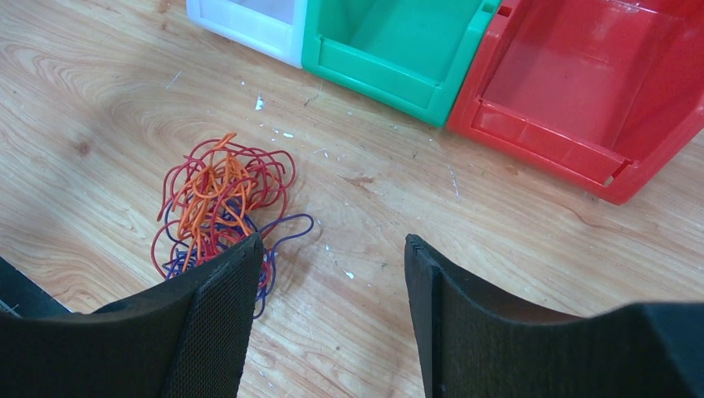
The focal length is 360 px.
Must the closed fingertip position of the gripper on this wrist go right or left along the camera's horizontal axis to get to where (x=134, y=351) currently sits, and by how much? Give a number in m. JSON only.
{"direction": "left", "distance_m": 0.030}

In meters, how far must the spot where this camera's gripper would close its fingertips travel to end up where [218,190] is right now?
0.117

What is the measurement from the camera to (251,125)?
1.006 feet

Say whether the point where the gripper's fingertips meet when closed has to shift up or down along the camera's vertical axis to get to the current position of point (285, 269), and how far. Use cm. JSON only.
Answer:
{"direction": "down", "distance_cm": 3.5}

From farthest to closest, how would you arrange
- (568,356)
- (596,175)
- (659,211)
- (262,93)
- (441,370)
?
(262,93) → (659,211) → (596,175) → (441,370) → (568,356)

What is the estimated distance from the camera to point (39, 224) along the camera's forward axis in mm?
315

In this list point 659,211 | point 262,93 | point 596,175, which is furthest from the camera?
point 262,93

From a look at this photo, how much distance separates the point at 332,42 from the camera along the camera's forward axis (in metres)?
0.260

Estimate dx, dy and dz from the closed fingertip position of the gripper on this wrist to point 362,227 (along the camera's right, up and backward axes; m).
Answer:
(0.016, -0.003, -0.119)

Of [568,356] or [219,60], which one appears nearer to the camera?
[568,356]

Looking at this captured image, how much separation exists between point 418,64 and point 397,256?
0.159 metres

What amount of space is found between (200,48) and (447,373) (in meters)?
0.353

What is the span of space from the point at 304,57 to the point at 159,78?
0.522 ft

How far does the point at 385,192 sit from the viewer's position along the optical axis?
0.894ft

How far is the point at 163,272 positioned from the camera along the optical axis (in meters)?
0.281

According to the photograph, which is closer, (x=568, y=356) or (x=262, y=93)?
(x=568, y=356)

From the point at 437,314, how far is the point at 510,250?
0.576 feet

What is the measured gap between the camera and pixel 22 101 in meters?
0.356

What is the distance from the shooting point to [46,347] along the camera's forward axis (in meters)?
0.046

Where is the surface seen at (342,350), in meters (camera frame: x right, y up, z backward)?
(-0.004, -0.107, -0.247)

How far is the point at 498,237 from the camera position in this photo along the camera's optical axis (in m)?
0.251

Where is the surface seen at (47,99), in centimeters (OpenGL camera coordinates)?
(-30.0, 9.8, -35.2)

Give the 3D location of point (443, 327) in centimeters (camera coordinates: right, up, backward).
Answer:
(2.4, -3.3, -9.0)

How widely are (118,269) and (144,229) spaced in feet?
0.125

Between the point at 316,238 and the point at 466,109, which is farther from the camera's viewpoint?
the point at 316,238

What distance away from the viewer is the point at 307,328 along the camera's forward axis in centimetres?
25.5

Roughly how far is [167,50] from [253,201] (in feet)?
0.612
